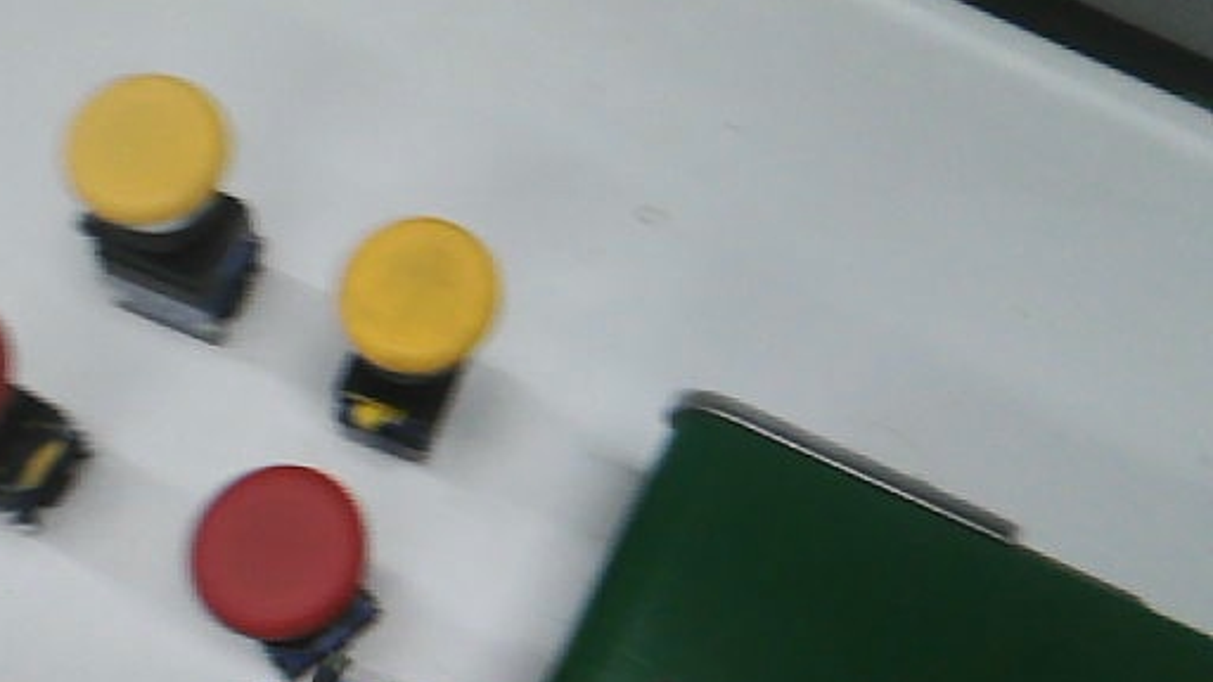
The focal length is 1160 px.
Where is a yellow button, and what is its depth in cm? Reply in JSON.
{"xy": [148, 145], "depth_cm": 26.7}
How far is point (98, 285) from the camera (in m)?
0.338
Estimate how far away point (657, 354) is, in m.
0.341
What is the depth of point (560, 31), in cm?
36.8
